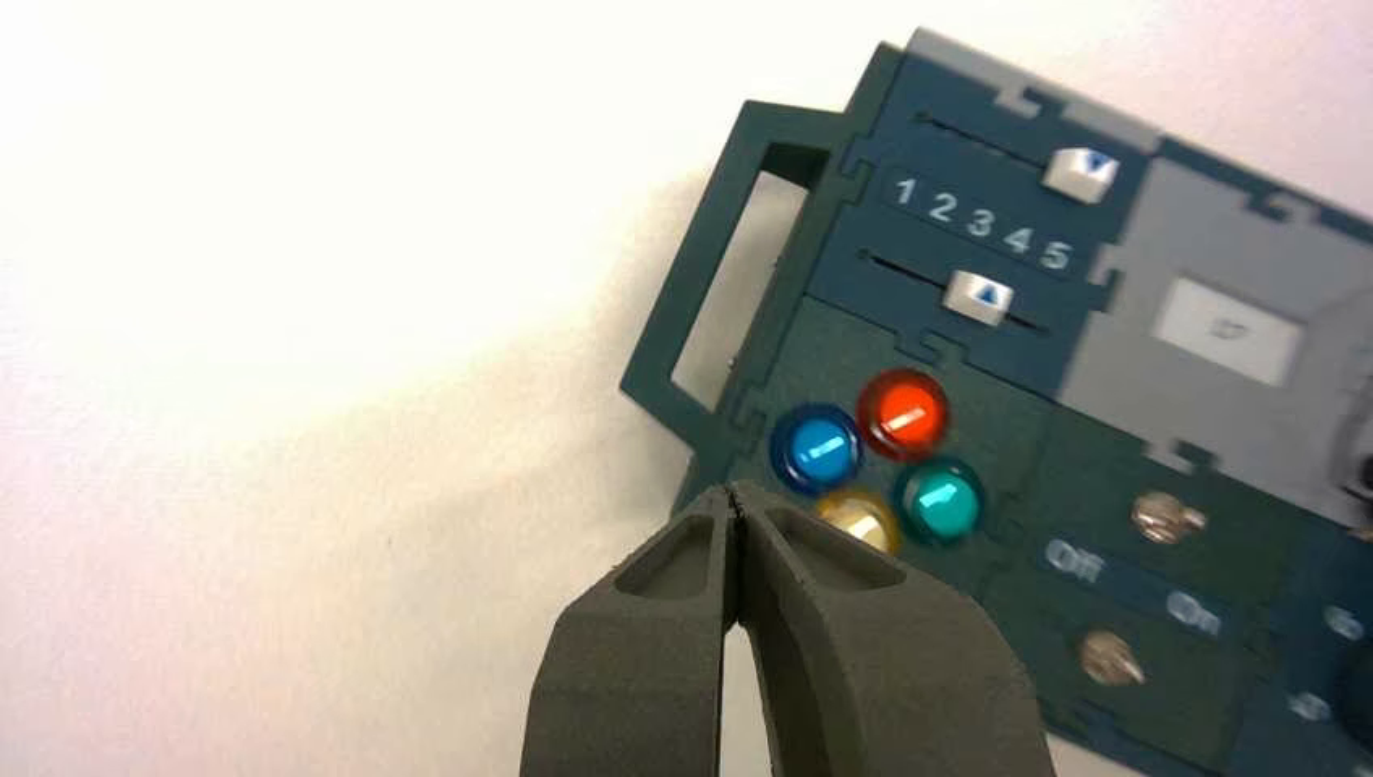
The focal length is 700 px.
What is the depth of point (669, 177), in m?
0.347
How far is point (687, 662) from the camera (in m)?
0.073
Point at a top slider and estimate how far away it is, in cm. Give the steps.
Position in the image: (1079, 172)
Opposite edges: (1049, 160), (1111, 185)
Apparent size = sqrt((1111 - 1049)^2 + (185 - 160)^2) = 67 px
Physical size ≈ 2.3 cm
Depth = focal length * physical size / apparent size = 700 * 2.3 / 67 = 24.0 cm
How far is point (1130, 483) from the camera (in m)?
0.254
